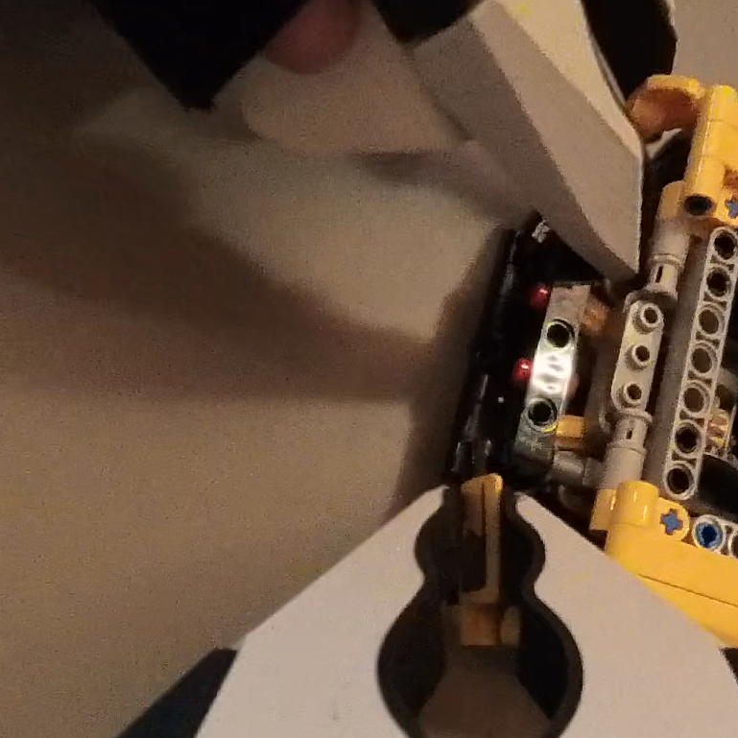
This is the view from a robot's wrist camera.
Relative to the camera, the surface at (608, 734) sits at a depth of 0.07 m.
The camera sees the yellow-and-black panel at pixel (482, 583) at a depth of 0.14 m.
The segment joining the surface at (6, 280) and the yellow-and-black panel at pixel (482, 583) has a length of 0.11 m.
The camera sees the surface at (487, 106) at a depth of 0.13 m.
